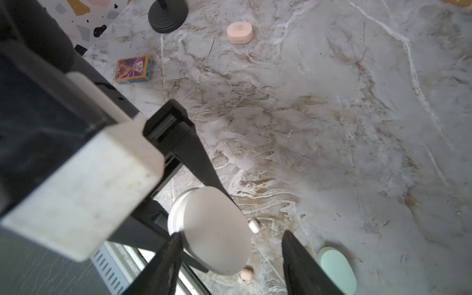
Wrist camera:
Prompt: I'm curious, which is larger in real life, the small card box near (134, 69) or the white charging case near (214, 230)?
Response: small card box

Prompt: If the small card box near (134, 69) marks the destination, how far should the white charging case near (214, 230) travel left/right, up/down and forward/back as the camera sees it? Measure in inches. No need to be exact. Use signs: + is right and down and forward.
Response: [-9, -9, +12]

